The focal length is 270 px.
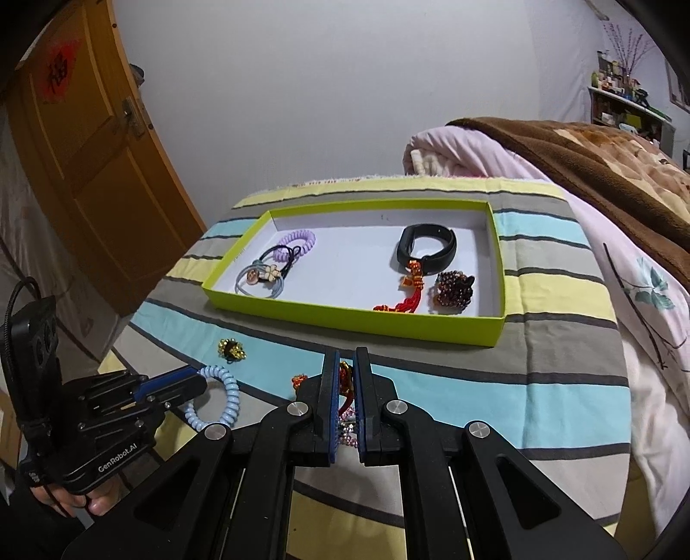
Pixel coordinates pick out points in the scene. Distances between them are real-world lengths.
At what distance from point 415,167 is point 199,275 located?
55.4 cm

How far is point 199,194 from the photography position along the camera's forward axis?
1227 mm

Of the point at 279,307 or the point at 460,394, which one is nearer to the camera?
the point at 460,394

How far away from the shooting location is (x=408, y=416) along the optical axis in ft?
0.23

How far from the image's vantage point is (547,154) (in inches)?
14.93

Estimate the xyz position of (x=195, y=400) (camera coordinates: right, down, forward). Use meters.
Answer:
(-0.133, 0.100, 0.198)

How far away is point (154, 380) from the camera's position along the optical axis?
15.7 centimetres

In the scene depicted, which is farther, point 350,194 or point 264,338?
point 350,194

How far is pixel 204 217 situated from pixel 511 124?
1482 millimetres

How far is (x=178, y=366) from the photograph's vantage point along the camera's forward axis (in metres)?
0.23

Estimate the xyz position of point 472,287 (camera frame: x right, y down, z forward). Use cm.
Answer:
(11.0, -0.1, 20.6)

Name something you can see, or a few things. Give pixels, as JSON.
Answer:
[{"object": "red-and-pink beaded bracelet", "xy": [345, 388]}, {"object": "orange door", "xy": [86, 151]}, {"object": "brown blanket", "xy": [604, 168]}]

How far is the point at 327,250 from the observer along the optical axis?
0.965 feet

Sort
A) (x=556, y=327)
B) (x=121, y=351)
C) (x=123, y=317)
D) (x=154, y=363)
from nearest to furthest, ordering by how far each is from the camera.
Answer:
(x=556, y=327), (x=154, y=363), (x=121, y=351), (x=123, y=317)

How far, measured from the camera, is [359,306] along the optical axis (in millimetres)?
226

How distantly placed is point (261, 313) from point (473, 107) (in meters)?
1.52

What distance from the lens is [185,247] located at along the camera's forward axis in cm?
104.2

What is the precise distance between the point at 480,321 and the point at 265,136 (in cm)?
128.4
